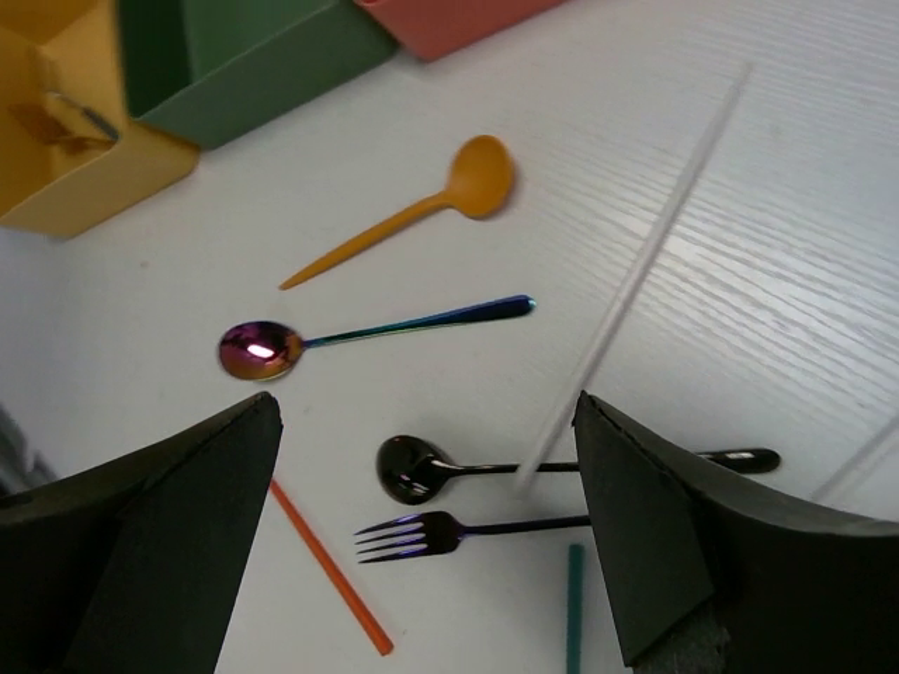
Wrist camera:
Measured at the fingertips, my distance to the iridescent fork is 18.7 cm.
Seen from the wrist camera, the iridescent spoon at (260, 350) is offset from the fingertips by 11.4 cm left.
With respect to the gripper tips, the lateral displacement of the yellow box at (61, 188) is 27.9 cm left.
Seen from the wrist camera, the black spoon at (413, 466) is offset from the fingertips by 1.4 cm left.
